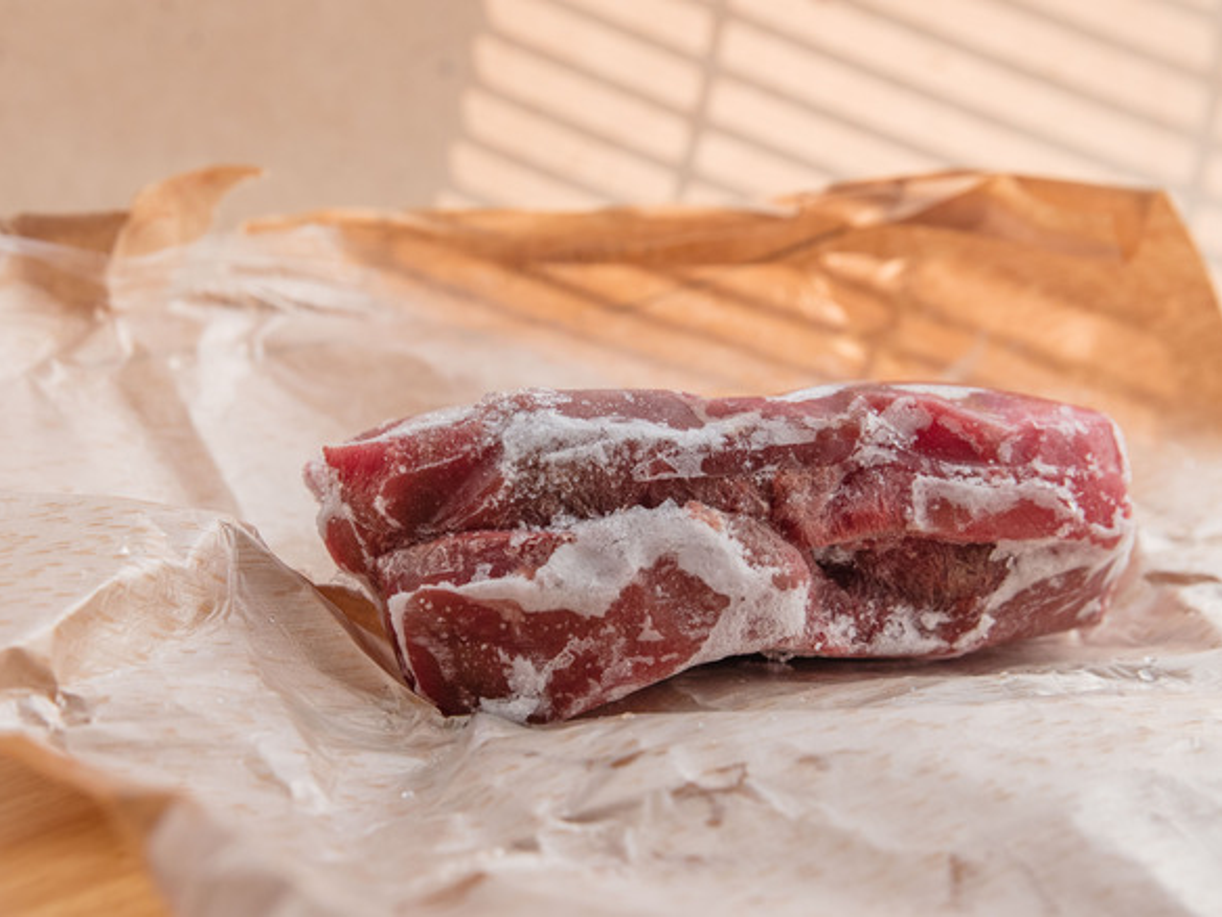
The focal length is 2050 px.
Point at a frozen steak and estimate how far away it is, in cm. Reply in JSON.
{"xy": [716, 530], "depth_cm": 42.8}
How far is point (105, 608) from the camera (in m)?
0.405
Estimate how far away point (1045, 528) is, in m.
0.451
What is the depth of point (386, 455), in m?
0.437
